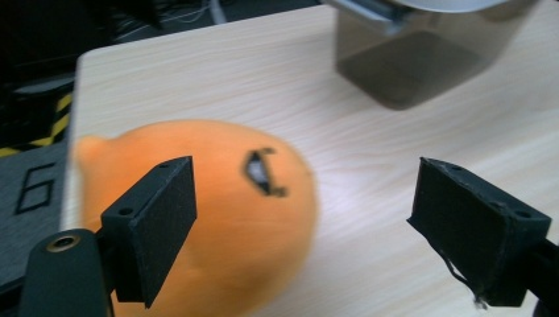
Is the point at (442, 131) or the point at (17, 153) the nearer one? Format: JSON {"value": "point at (442, 131)"}
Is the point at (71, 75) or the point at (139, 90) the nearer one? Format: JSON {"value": "point at (139, 90)"}
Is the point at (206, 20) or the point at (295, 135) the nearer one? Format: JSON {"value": "point at (295, 135)"}
